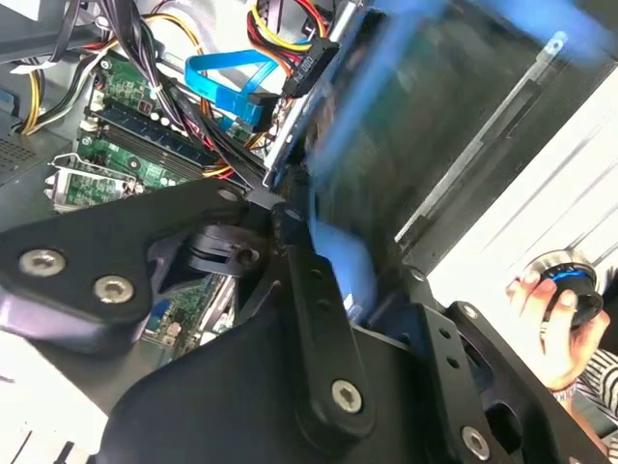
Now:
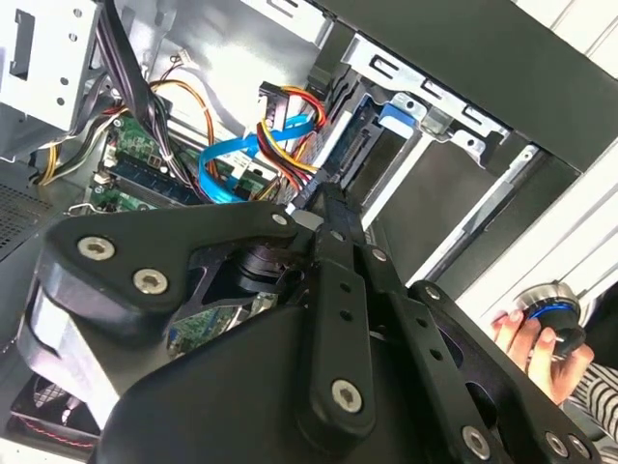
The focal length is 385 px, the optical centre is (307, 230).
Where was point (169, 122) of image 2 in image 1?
[160, 63]
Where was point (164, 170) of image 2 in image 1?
[155, 117]
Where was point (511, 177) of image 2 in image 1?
[537, 74]
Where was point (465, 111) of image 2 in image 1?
out of view
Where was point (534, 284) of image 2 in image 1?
[546, 251]
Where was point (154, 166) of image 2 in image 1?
[145, 113]
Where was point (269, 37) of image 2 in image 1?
out of view
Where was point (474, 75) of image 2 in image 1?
out of view
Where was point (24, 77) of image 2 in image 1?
out of view
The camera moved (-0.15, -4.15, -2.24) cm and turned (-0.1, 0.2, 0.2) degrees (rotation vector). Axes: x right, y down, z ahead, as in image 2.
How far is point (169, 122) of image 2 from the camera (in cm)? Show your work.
Match in image 1: (160, 63)
Lens distortion: small
With the camera's turn undone = (160, 63) rotated by (0.1, -0.2, -0.2) degrees = (158, 62)
Parallax in y = 62 − 122 = -60 px
Pixels from centre = 62 − 230 = -168 px
Depth = (focal length × move down − pixels from centre × move ahead) / parallax = (385 × (-4.15) − (-168) × (-2.24)) / (-60) = (-1597.75 − 376.32) / (-60) = -1974.07 / (-60) = 32.9 cm
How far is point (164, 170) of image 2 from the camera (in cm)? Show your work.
Match in image 1: (155, 117)
Lens distortion: small
With the camera's turn undone = (155, 117) rotated by (0.1, -0.2, -0.2) degrees = (153, 117)
Parallax in y = 117 − 170 = -53 px
Pixels from centre = 117 − 230 = -113 px
Depth = (focal length × move down − pixels from centre × move ahead) / parallax = (385 × (-4.15) − (-113) × (-2.24)) / (-53) = (-1597.75 − 253.12) / (-53) = -1850.87 / (-53) = 34.9 cm
